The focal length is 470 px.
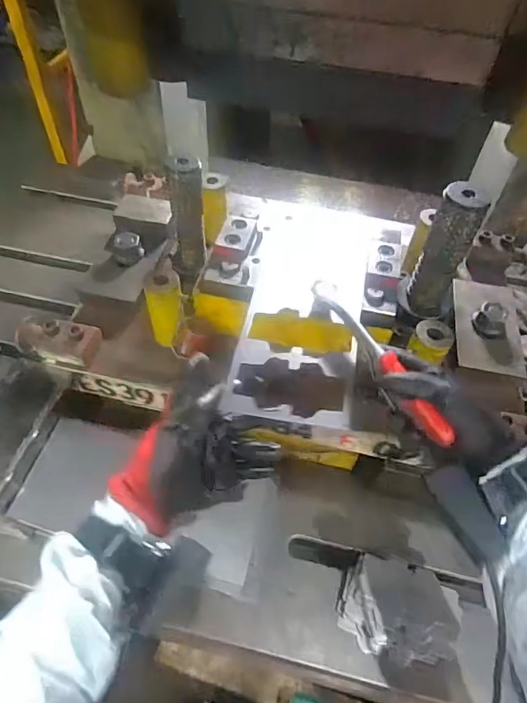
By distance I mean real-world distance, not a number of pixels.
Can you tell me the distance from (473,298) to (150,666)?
3.693 feet

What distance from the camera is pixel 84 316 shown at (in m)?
0.610

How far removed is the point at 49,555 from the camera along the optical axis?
1.099 ft

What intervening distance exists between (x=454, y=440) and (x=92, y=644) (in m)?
0.297

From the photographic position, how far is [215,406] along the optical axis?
0.437 m

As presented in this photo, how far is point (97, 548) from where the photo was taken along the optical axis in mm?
341

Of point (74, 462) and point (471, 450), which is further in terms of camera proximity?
point (74, 462)

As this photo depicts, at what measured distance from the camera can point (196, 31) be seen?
1.110 feet

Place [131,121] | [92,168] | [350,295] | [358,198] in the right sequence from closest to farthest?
[350,295] → [131,121] → [92,168] → [358,198]

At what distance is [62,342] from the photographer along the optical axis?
537mm

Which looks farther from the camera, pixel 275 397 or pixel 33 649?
pixel 275 397

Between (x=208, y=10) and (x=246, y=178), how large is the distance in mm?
1091

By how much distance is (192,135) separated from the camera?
115.6 centimetres

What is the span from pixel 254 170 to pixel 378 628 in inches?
49.10

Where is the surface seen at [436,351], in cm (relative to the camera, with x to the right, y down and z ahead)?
(18.0, 0.0, 48.7)

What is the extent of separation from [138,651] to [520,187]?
132.6 cm

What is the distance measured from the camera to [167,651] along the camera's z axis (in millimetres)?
1154

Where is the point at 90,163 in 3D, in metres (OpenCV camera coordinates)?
(-0.439, -0.477, 1.186)

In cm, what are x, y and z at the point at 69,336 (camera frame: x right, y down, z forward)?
(-22.1, -1.7, 53.3)

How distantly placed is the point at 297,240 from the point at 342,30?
0.279 meters

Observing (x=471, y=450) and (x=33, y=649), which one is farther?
(x=471, y=450)

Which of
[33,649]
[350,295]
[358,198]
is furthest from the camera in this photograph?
[358,198]

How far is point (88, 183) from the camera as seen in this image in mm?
1141
